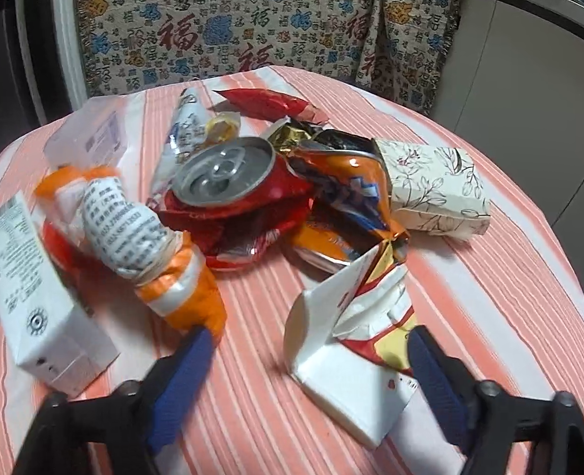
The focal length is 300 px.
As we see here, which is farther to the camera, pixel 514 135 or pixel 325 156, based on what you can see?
pixel 514 135

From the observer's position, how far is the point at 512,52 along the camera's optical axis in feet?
1.582

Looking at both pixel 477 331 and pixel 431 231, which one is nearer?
pixel 477 331

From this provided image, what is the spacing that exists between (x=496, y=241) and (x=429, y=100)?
0.801 m

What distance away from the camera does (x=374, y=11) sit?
766 mm

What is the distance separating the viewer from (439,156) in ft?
0.626

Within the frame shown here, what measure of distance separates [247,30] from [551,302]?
0.956m

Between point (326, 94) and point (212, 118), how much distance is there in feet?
0.662

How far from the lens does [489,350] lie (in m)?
0.132

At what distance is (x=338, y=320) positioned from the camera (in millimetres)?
128

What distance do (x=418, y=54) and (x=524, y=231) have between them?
0.814 metres

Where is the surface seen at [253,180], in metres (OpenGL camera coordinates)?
(-0.017, 0.025, -0.129)

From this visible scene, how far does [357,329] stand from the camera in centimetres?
13.6

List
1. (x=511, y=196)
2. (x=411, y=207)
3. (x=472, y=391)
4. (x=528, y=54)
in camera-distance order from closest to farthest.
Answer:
(x=472, y=391) < (x=411, y=207) < (x=511, y=196) < (x=528, y=54)

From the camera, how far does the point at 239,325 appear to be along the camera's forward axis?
14.0 cm

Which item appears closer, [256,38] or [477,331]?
[477,331]

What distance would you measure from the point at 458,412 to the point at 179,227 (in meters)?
0.132

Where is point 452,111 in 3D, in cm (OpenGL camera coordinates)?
(48.8, 39.4, -75.9)

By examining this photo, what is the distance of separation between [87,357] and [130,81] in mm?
898

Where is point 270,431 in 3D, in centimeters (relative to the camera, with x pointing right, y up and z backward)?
(-1.1, -8.2, -10.6)

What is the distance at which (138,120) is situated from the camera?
0.279 metres

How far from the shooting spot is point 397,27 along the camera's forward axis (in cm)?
74.7

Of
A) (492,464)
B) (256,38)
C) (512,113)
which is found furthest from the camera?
(256,38)
